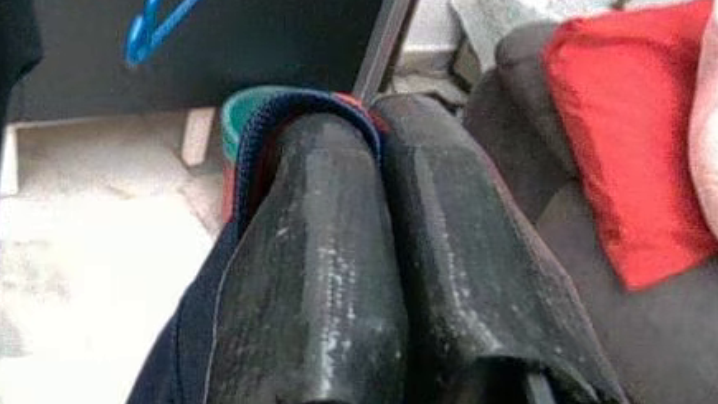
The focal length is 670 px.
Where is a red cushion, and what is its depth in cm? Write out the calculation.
Location: (623, 68)
Opposite edges: (625, 12), (671, 274)
Apparent size = sqrt((671 - 625)^2 + (274 - 12)^2) = 266 px
Real size: about 32.0 cm
Depth = focal length * real size / apparent size = 670 * 32.0 / 266 = 80.6 cm
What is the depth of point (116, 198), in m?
1.254
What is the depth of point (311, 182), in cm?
6.6
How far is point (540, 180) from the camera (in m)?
0.936
